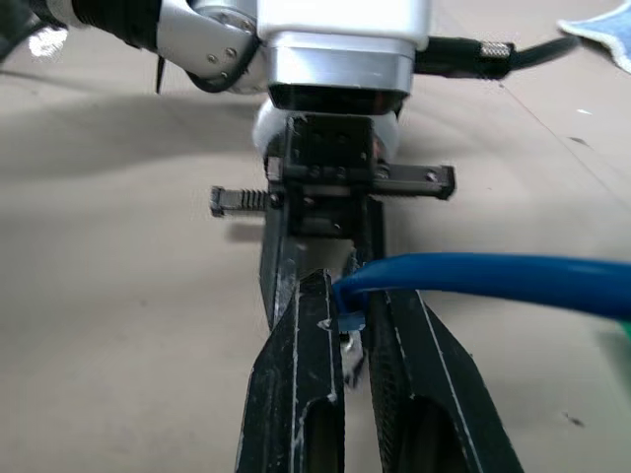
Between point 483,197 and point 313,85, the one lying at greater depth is point 483,197.
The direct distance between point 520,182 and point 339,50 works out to 180 mm.
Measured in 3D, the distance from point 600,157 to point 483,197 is 108 mm.
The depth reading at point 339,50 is 92 mm.
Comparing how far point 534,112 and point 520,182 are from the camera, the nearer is point 520,182.
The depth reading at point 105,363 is 141 mm.
